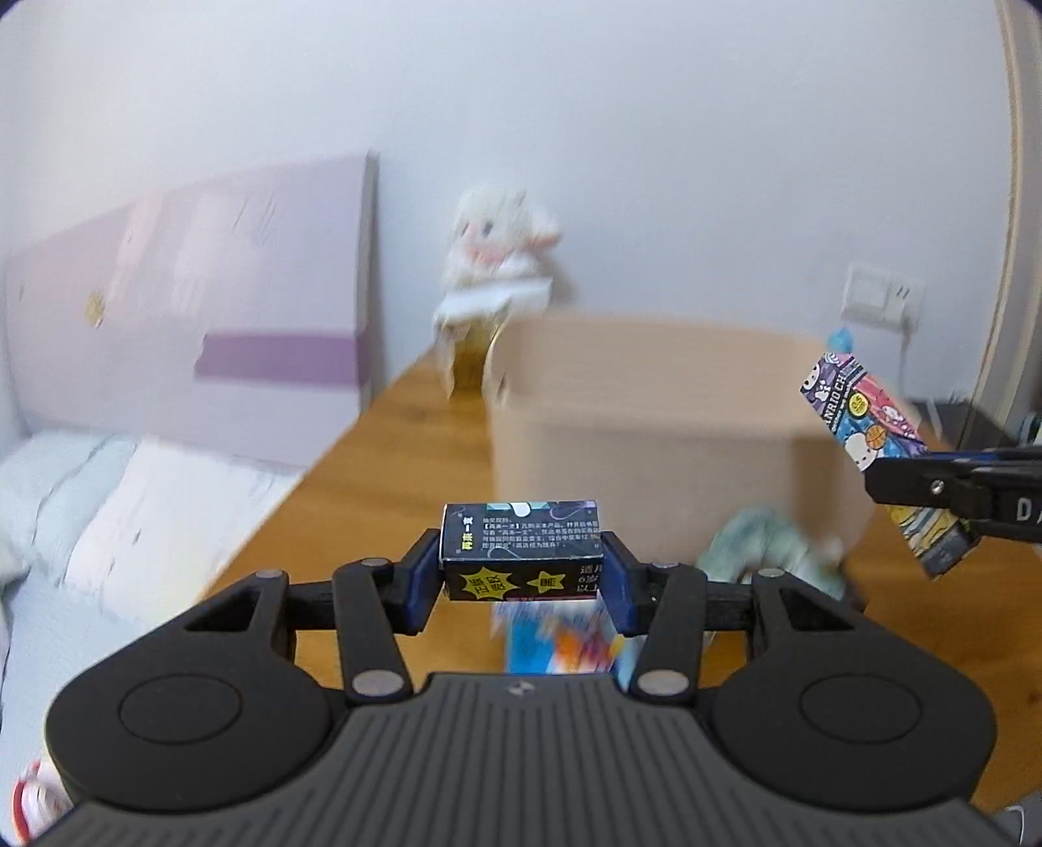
Q: So if the beige bin at column 678, row 425 were to go to where the small black box at column 501, row 551 is, what's that move in the camera's left/right, up/down and forward/back?
[A] 8.3 cm to the right, then 3.6 cm down, then 9.8 cm back
[B] 8.3 cm to the left, then 3.6 cm down, then 9.8 cm back
[C] 8.3 cm to the left, then 3.6 cm up, then 9.8 cm back
[D] 8.3 cm to the right, then 3.6 cm up, then 9.8 cm back
A: B
Q: is the small black box at column 501, row 551 less than 5 cm across
[A] Yes
[B] No
A: A
